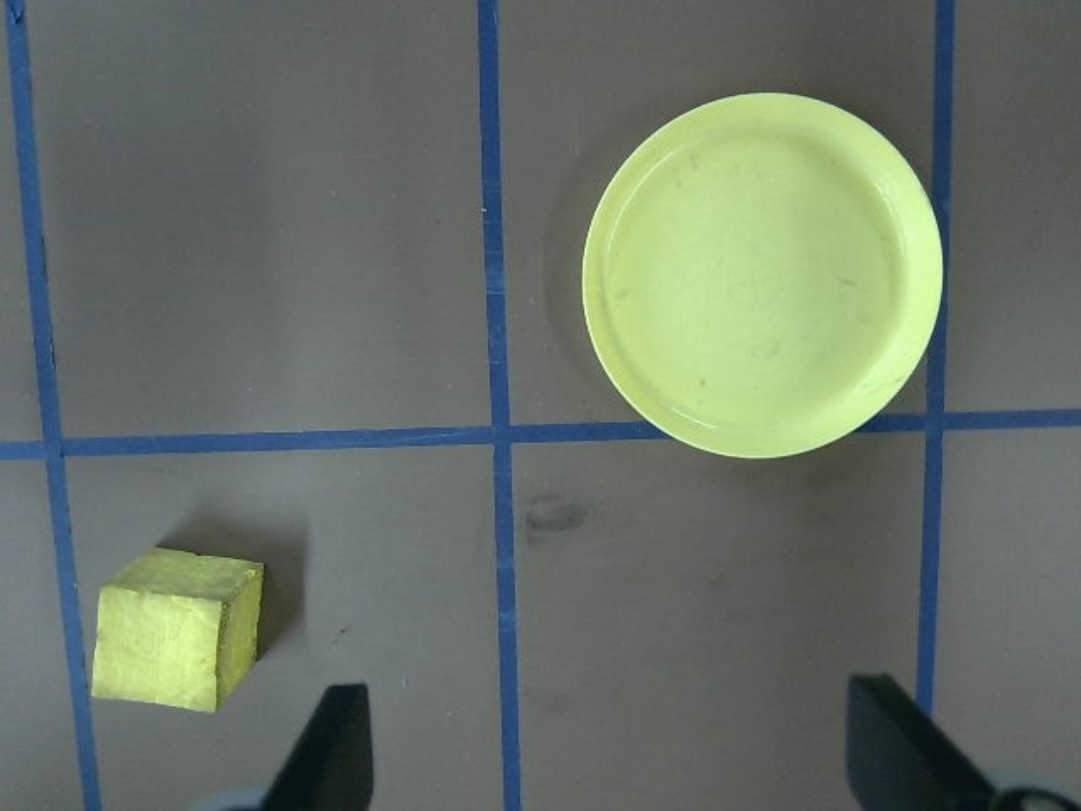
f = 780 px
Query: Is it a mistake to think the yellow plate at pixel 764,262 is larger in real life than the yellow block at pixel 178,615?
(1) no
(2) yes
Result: (1)
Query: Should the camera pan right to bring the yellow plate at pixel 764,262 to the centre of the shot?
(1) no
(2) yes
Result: (2)
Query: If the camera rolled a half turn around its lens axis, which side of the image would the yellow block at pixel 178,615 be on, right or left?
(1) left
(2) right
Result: (2)
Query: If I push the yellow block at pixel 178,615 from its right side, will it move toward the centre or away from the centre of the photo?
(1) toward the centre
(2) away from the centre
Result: (2)
